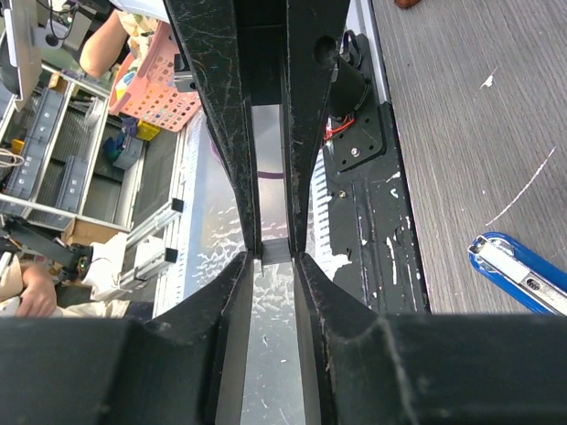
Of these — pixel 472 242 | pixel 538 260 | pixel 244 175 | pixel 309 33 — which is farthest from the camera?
pixel 472 242

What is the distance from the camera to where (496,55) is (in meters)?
0.35

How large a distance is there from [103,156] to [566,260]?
4.33 meters

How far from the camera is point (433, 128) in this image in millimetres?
377

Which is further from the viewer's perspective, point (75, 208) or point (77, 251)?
point (75, 208)

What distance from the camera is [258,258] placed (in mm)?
146

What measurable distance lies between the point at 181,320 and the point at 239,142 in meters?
0.07

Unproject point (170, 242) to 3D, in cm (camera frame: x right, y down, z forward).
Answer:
(-24.7, 6.6, 78.1)

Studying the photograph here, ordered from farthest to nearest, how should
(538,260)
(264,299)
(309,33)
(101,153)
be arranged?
1. (101,153)
2. (264,299)
3. (538,260)
4. (309,33)

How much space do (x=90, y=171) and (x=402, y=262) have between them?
383.8 centimetres

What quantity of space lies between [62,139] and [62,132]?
88mm

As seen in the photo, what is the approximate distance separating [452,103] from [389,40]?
152mm

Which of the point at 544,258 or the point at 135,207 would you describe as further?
the point at 135,207

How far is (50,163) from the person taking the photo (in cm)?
346.8

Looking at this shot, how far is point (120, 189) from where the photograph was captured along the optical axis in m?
3.95

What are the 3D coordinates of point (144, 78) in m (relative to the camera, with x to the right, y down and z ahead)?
(-0.303, -0.292, 0.774)

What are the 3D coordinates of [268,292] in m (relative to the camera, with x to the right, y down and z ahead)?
(-0.021, 0.109, 0.488)

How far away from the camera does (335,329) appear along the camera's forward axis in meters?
0.07

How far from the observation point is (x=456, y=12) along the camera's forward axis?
0.40 meters

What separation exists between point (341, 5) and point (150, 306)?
794 millimetres

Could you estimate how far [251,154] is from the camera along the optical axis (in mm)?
133

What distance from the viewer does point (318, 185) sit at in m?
0.48

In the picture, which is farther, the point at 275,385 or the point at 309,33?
the point at 275,385
